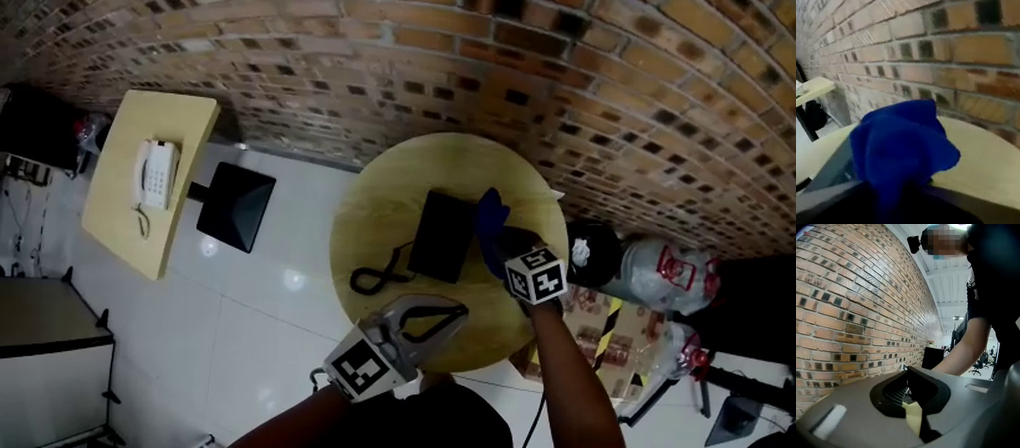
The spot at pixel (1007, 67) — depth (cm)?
23.6
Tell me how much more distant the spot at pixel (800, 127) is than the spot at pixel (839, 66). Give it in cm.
131.4
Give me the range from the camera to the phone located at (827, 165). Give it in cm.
21.7
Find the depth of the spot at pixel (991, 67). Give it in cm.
25.7
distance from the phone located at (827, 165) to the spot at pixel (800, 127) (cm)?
250.5
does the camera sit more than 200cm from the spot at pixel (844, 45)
nope
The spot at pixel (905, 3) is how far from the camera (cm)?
30.4
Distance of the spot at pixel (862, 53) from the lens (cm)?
54.9
